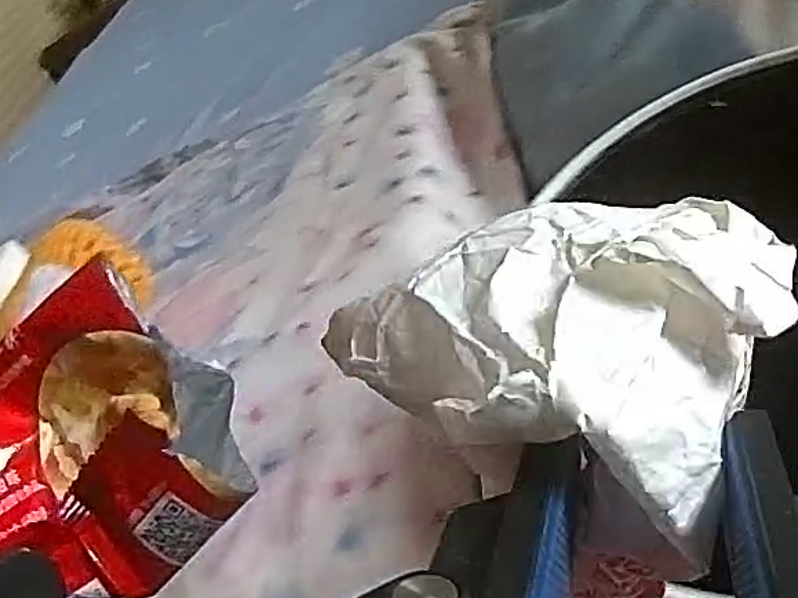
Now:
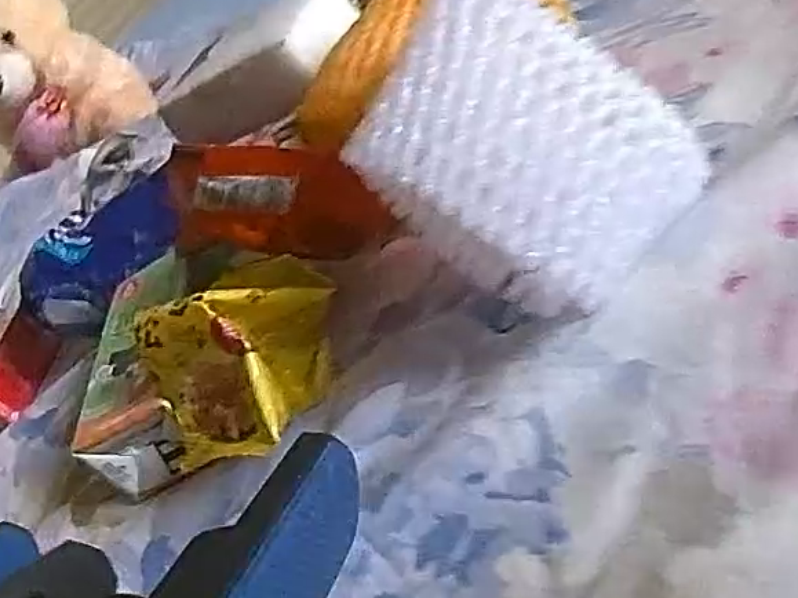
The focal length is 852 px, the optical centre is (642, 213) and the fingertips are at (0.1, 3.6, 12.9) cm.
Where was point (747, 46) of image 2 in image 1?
[272, 274]
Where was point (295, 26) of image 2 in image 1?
out of view
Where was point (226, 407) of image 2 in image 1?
out of view
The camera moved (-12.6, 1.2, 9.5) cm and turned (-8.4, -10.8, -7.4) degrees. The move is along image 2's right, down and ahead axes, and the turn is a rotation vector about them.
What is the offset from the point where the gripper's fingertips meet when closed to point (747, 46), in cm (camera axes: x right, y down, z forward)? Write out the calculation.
Same point in image 1: (272, 274)
Lens distortion: too large to triangulate
Estimated depth ≈ 27.0 cm
Right of the camera = (x − centre x) × depth ÷ focal length = (747 − 642) × 27.0 ÷ 852 = 3.3 cm
Down from the camera = (y − centre y) × depth ÷ focal length = (46 − 213) × 27.0 ÷ 852 = -5.3 cm
From the fingertips = (right, down, depth) − fingertips = (3.3, -5.3, 27.0) − (0.1, 3.6, 12.9) = (3.2, -8.9, 14.1) cm
Between the fingers? no
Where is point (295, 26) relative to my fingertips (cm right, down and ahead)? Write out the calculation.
Same point in image 1: out of view, so can't triangulate
Estimated depth ≈ 27.6 cm
Right of the camera ≈ -12.2 cm
Down from the camera ≈ -6.6 cm
From the fingertips = (right, down, depth) − fingertips = (-12.2, -6.6, 27.6) − (0.1, 3.6, 12.9) = (-12.3, -10.2, 14.7) cm
Between the fingers? no
